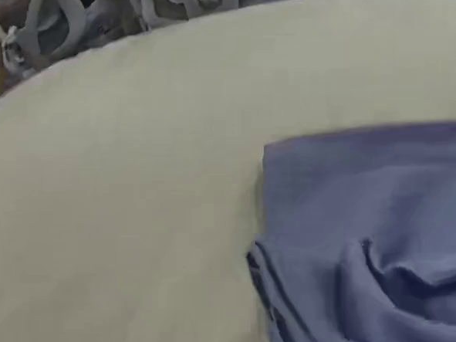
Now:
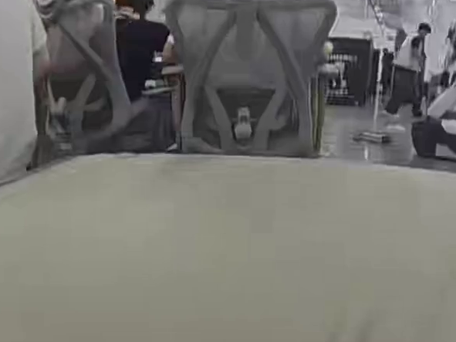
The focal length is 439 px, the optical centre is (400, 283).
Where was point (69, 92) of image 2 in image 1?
[17, 20]
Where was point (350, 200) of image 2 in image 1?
[338, 21]
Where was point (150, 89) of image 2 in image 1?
out of view
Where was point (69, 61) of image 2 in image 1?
out of view
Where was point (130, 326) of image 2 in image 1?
[74, 204]
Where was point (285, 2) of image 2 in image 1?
out of view
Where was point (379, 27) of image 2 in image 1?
out of view
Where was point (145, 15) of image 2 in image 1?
out of view
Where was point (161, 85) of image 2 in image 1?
out of view
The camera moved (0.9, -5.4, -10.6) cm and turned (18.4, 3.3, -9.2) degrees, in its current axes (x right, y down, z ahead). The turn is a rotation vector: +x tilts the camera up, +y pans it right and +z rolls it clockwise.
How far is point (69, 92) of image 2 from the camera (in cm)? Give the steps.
In image 1: (17, 20)
Lens distortion: too large to triangulate
Depth ≈ 124.1 cm
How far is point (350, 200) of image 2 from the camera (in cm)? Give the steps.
In image 1: (338, 21)
Lens distortion: too large to triangulate
Depth ≈ 78.3 cm
